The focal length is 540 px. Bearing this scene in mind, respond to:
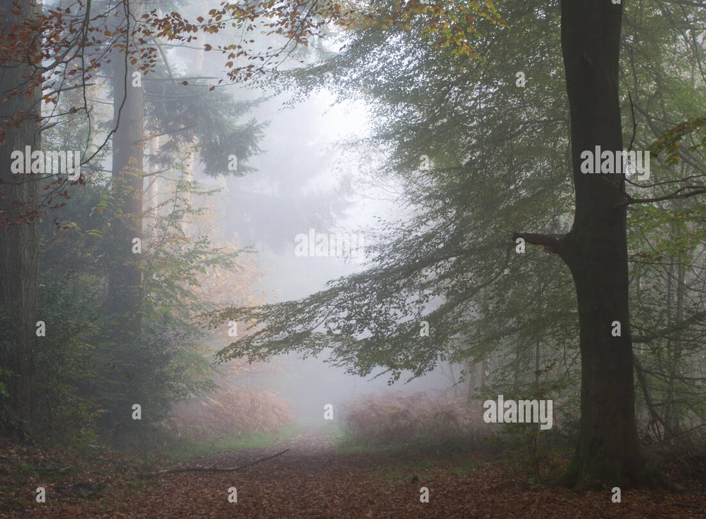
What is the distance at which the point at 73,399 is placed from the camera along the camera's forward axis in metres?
9.71

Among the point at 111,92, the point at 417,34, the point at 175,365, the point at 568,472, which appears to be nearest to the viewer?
the point at 568,472

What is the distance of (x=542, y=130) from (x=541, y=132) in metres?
0.06

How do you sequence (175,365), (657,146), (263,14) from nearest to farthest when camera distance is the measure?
1. (657,146)
2. (263,14)
3. (175,365)

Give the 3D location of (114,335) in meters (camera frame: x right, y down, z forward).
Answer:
(-6.23, 1.99, 13.78)

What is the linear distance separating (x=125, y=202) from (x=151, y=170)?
41.3 ft

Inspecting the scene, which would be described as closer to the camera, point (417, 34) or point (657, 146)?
point (657, 146)

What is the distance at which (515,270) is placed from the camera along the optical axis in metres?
9.43

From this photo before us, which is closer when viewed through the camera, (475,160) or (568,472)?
(568,472)

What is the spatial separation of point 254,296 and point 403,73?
67.0 feet

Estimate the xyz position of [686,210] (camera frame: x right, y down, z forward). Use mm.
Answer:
(4241, -617, 7112)

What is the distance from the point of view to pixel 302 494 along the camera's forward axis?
23.6 feet

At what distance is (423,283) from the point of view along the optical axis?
10.1m

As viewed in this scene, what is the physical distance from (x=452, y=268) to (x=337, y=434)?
13.3 m

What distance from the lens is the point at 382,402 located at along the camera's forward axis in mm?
20005

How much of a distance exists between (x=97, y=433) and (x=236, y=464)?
344 centimetres

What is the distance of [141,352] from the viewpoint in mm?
13527

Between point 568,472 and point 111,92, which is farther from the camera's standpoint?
point 111,92

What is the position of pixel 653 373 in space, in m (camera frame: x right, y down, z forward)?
(4.42, 1.68, 8.11)

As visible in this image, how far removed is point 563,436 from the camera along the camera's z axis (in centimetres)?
903

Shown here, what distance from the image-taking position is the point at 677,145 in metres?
5.37

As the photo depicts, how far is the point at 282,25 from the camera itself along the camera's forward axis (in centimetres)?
865

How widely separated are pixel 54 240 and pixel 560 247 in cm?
1114
